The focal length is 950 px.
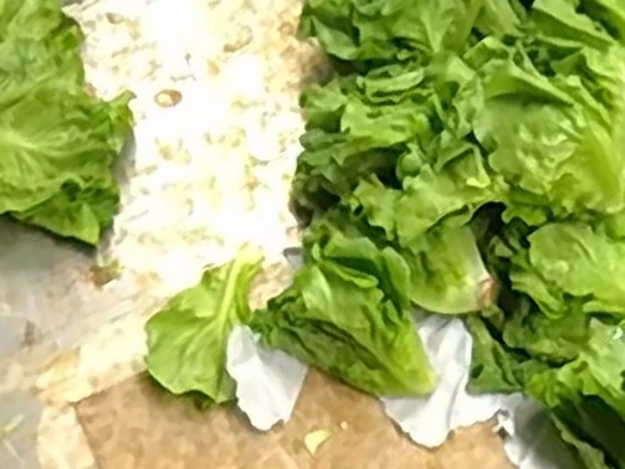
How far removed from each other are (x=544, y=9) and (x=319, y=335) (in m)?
0.20

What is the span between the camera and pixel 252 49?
602mm

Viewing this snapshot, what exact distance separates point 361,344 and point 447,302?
6.3 cm

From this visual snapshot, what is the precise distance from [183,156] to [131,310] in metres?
0.10

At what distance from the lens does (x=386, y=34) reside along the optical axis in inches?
21.64

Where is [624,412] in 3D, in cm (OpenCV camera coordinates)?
(13.0, 7.4, 39.8)

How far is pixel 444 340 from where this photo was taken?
0.50m

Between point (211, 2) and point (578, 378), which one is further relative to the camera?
point (211, 2)

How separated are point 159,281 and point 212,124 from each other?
11.1 cm

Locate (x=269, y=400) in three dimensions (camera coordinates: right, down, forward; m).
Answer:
(-0.021, 0.082, 0.470)

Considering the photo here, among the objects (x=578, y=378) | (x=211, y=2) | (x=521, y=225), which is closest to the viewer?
(x=578, y=378)

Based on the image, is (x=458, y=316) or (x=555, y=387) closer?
(x=555, y=387)

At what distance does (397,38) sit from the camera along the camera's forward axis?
54.9cm

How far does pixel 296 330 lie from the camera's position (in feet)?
1.53

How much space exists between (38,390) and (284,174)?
0.607ft

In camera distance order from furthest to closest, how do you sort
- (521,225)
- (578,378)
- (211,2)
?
(211,2)
(521,225)
(578,378)

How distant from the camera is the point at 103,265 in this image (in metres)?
0.52

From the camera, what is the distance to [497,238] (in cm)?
48.0

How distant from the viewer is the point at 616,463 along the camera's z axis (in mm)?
428

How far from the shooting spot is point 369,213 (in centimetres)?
47.4

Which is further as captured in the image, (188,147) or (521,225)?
(188,147)

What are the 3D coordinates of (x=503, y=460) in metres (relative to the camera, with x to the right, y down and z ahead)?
(0.095, 0.112, 0.472)

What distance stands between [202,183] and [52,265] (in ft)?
0.32
